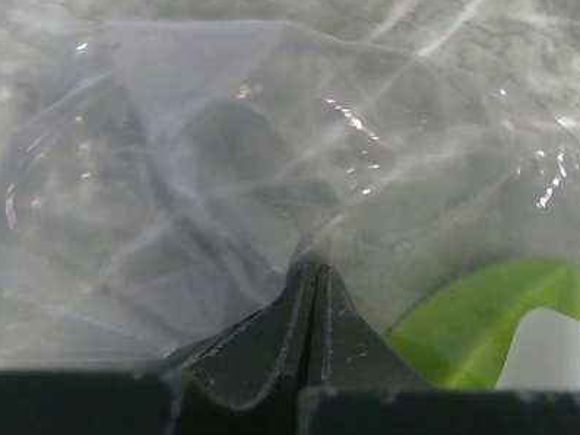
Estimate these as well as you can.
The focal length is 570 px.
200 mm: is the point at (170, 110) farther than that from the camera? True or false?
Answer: false
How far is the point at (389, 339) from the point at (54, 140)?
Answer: About 107 mm apart.
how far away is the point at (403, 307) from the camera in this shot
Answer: Around 173 mm.
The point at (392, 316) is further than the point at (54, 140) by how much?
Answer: 50 mm behind.
